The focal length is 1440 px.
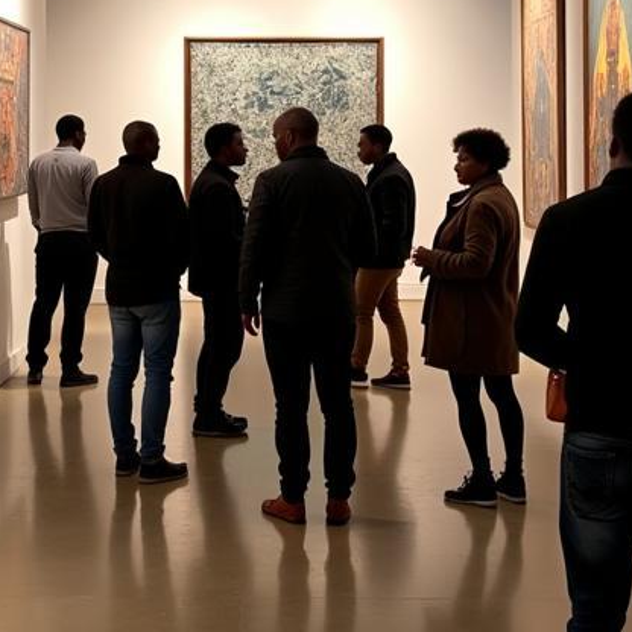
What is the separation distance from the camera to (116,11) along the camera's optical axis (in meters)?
14.2

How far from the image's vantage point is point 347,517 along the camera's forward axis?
6.33 m

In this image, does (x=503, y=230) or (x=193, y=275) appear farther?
(x=193, y=275)

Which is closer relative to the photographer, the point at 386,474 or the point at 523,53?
the point at 386,474

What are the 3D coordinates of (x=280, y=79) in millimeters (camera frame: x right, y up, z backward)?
(-360, 2384, -14410)

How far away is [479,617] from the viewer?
5133 mm

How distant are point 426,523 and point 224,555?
3.24 ft

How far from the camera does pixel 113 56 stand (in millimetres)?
14274

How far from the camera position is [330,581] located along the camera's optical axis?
5522 millimetres

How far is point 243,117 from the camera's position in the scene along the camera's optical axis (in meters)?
14.5

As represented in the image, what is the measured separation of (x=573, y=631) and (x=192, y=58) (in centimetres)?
1146

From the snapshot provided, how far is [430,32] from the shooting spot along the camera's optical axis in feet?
47.4

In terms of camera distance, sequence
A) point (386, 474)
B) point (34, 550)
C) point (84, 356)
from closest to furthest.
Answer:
1. point (34, 550)
2. point (386, 474)
3. point (84, 356)

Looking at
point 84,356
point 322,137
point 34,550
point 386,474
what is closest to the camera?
point 34,550

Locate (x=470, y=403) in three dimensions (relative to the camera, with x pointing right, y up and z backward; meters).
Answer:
(0.68, -0.38, -6.47)

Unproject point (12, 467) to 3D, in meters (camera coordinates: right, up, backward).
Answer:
(-1.52, -0.75, -7.31)

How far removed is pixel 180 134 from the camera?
14.4m

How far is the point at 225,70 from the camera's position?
47.2 feet

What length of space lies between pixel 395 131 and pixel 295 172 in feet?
28.7

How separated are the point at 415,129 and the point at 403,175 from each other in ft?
18.1

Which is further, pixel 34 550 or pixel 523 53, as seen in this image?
pixel 523 53

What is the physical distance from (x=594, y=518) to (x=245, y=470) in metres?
4.02

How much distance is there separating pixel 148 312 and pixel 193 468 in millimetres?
924
